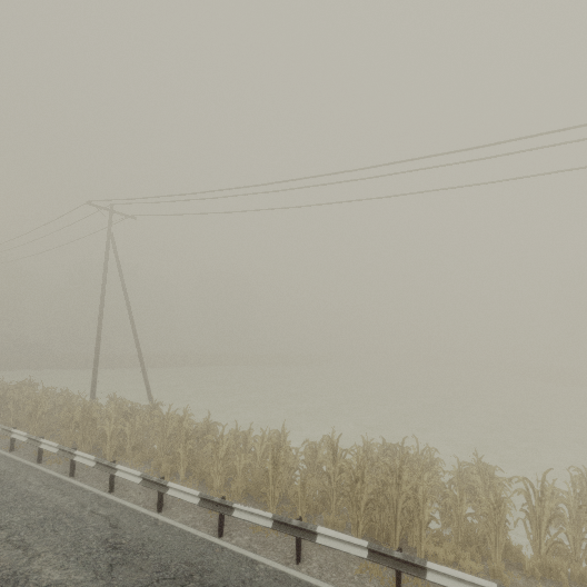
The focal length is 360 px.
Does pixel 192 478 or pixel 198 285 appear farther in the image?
pixel 198 285

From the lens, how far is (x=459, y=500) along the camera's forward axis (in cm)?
793

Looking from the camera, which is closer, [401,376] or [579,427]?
[579,427]

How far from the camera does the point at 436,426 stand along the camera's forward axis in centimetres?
2226

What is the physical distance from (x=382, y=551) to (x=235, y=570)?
9.18ft

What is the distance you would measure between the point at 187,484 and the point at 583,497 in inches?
444

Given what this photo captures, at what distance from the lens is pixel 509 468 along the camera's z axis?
1476cm

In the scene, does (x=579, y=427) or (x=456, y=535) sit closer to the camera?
(x=456, y=535)

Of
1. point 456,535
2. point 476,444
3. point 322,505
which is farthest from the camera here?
point 476,444

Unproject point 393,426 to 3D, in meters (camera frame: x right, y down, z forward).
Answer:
(6.23, 8.42, 21.77)

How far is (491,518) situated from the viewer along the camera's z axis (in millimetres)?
7395

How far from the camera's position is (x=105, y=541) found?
23.4 feet

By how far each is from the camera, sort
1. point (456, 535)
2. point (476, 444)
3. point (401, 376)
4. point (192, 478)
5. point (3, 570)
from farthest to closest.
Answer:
point (401, 376)
point (476, 444)
point (192, 478)
point (456, 535)
point (3, 570)

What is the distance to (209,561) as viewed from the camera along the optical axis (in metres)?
6.65

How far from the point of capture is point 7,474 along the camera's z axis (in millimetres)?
10388
